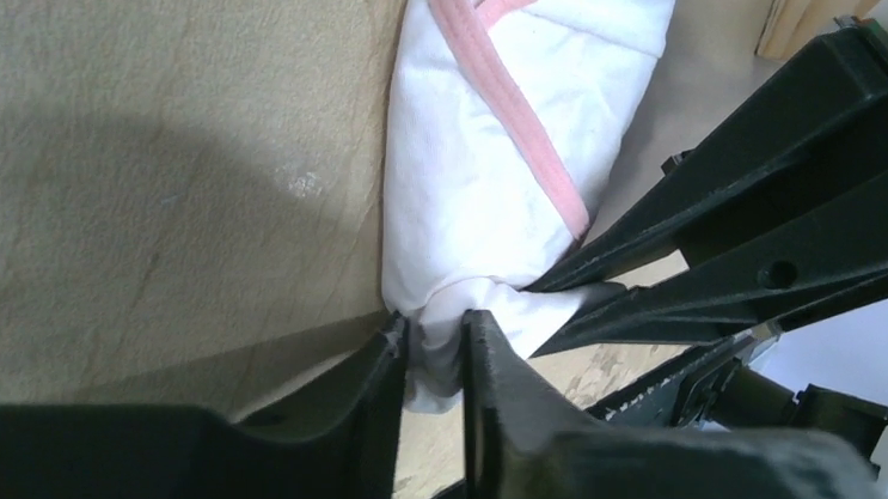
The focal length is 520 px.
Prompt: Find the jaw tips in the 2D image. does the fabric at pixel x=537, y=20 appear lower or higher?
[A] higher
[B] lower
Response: A

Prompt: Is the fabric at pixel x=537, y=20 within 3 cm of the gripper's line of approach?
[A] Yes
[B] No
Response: B

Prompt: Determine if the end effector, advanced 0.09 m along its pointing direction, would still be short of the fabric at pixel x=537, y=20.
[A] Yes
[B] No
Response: B

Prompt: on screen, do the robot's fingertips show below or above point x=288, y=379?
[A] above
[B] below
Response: A

